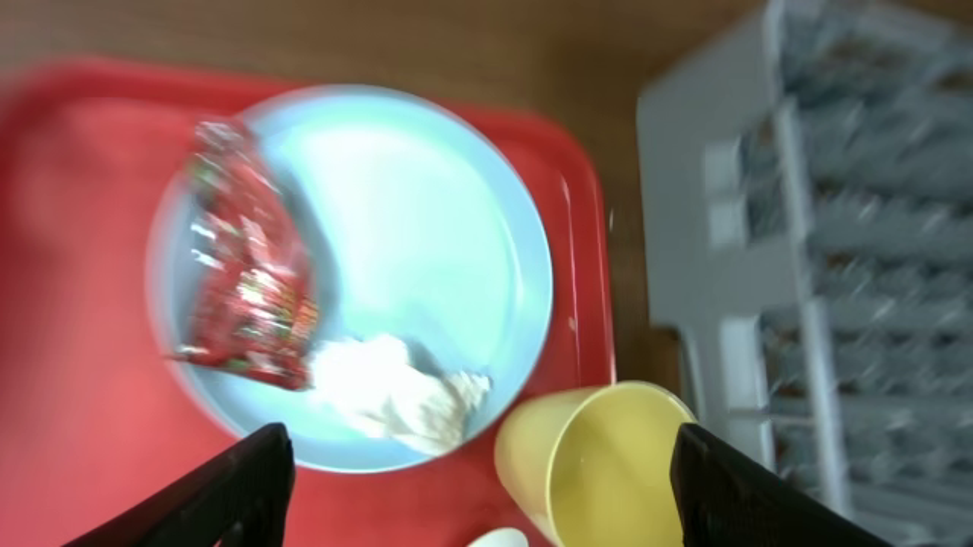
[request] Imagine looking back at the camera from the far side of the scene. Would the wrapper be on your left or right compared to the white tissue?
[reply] right
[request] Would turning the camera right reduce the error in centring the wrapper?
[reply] no
